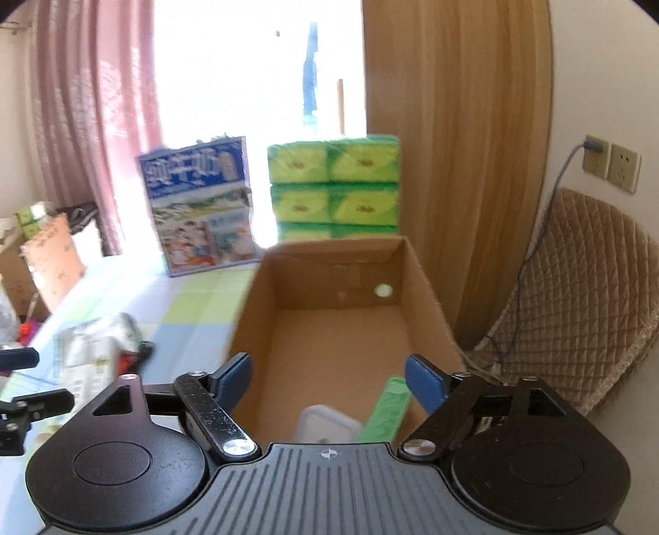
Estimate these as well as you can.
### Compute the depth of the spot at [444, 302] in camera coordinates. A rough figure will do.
87 centimetres

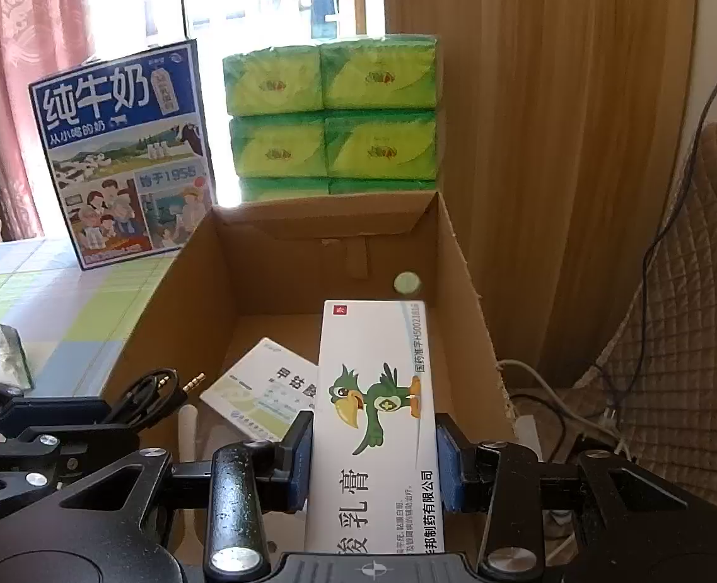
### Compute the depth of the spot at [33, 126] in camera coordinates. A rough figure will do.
131 centimetres

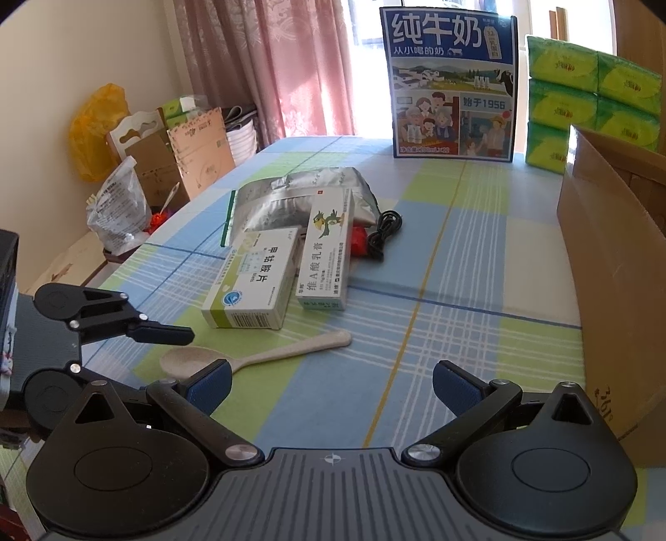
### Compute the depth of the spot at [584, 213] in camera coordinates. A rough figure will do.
22 centimetres

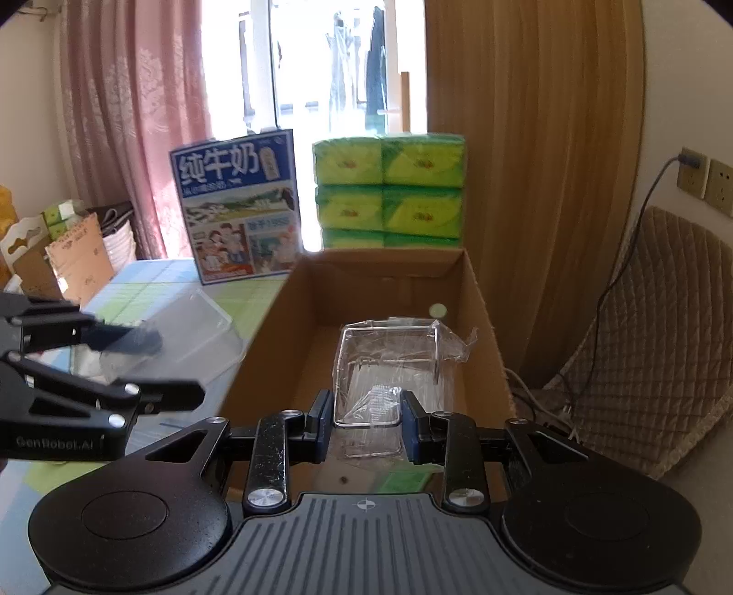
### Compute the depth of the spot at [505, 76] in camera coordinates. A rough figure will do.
48 centimetres

